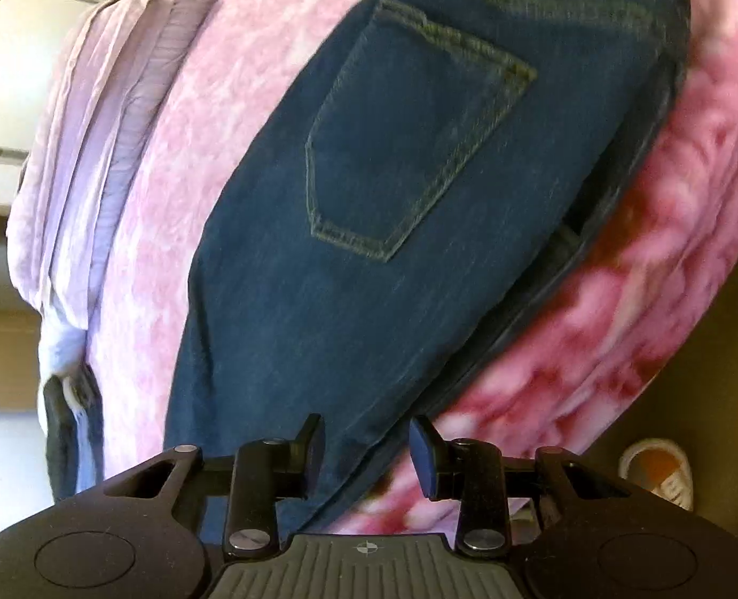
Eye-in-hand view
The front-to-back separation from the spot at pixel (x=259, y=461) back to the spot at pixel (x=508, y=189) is 8 cm.
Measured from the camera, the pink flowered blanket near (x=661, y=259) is 14 cm away.
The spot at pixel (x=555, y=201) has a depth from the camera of 14 cm.
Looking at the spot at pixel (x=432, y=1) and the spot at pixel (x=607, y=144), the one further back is the spot at pixel (x=432, y=1).
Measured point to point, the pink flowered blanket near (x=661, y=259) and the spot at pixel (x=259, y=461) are 17 cm apart.
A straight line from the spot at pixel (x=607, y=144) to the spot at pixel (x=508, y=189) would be 5 cm long.
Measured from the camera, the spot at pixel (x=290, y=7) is 38 cm away.
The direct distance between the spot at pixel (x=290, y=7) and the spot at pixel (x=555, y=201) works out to 43 cm.
